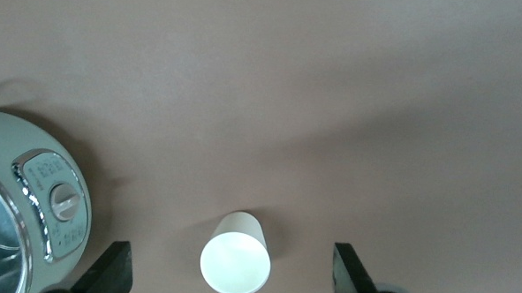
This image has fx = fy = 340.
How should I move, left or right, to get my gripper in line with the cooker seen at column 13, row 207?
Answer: left
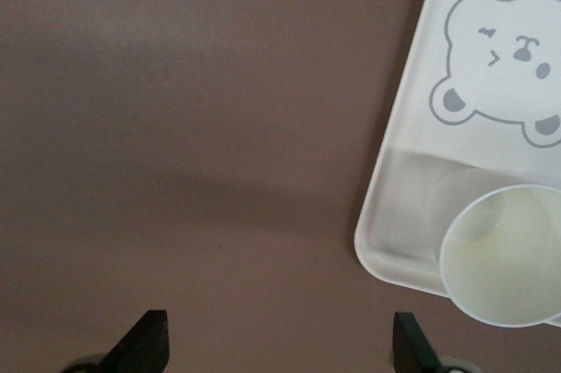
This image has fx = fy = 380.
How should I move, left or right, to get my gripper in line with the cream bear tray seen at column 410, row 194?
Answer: right
